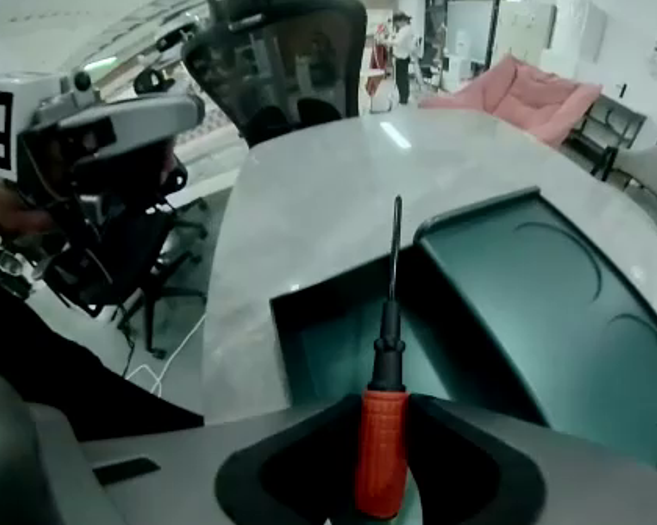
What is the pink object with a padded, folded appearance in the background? It appears to be a pink upholstered chair.
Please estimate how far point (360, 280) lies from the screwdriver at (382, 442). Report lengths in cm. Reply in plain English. 12.7 centimeters
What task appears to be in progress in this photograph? A gripper appears to be holding a screwdriver over a tray, either picking it up or putting it down.
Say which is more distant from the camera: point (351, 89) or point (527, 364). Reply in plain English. Point (351, 89) is farther.
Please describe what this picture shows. The picture shows a red-handled screwdriver between the dark jaws of a gripper, above a pale table bearing dark green trays, with office chairs, a pink seat and a standing person in the room beyond.
